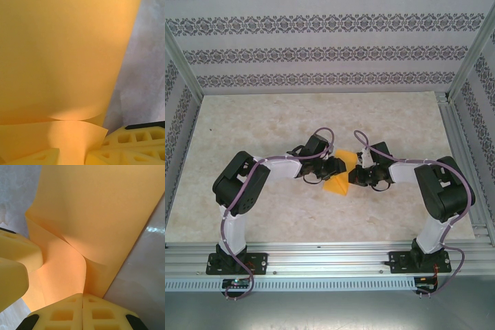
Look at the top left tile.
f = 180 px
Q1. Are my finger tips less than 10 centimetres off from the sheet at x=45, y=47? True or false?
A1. true

